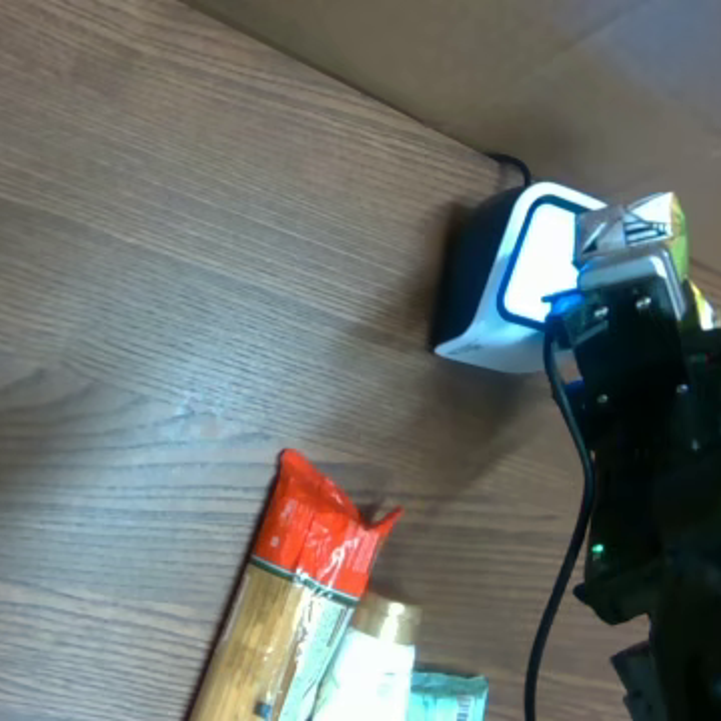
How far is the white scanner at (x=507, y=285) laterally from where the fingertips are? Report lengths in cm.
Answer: right by 13.7
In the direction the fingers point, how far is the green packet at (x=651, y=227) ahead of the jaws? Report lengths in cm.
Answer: 26.6
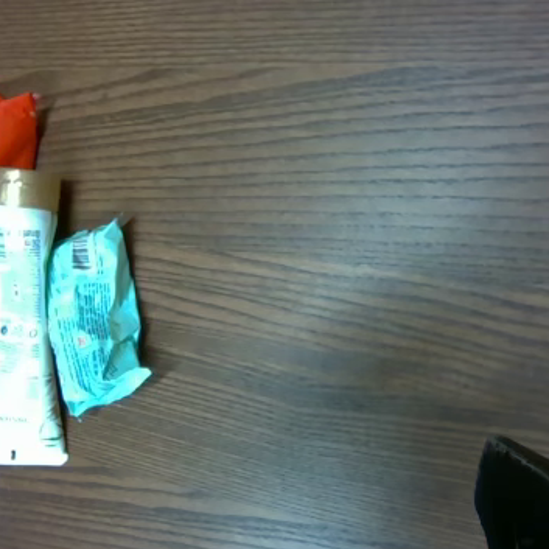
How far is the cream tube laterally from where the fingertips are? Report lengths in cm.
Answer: left by 14.5
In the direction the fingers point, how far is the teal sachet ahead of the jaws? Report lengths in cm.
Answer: 22.2
